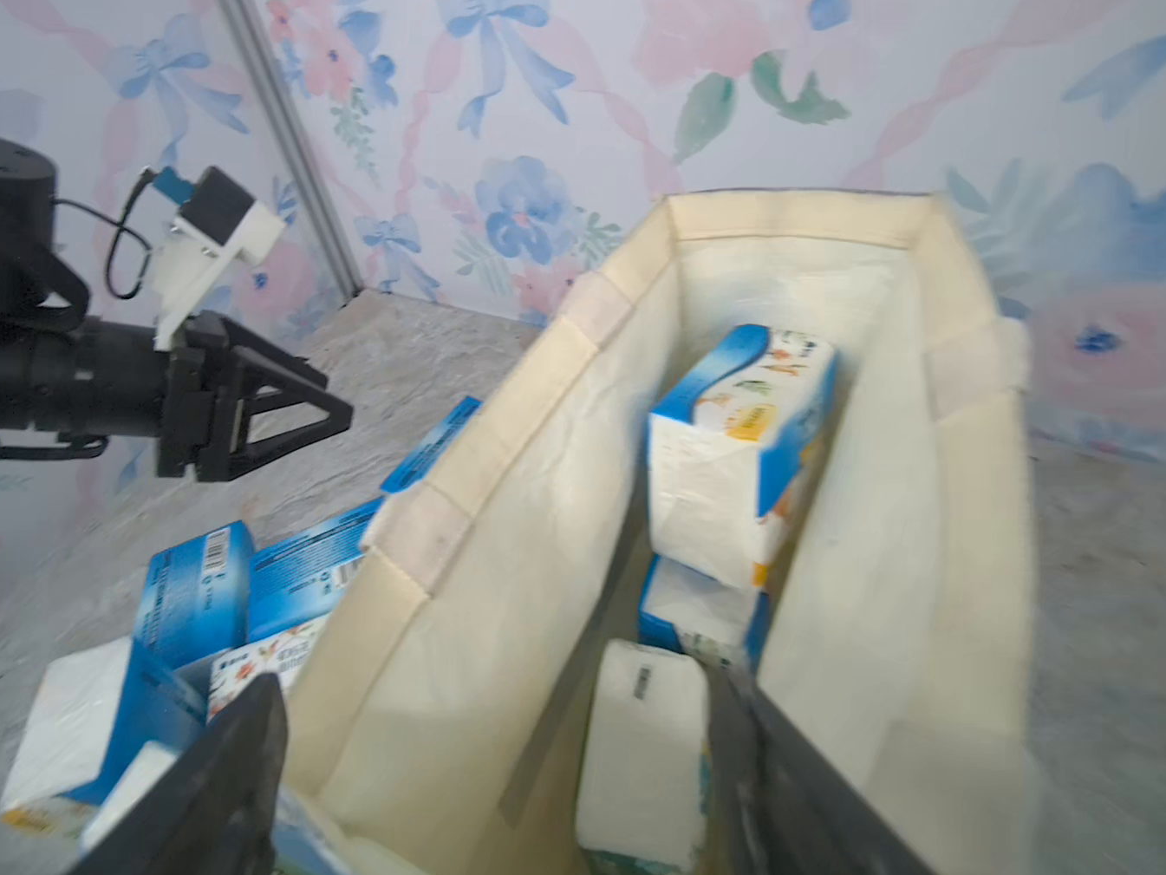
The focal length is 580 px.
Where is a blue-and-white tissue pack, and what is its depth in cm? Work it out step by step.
Position in the image: (192, 614)
Edges: (187, 680), (196, 538)
Size in pixels = √((196 - 187)² + (680 - 538)²) = 142 px
Real size ≈ 12.7 cm
Distance = focal length × real size / size in pixels = 580 × 12.7 / 142 = 51.9 cm
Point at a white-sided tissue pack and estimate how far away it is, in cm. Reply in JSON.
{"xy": [740, 419], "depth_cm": 30.3}
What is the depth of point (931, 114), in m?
0.46
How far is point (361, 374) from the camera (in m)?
0.82
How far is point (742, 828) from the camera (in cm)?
8.4
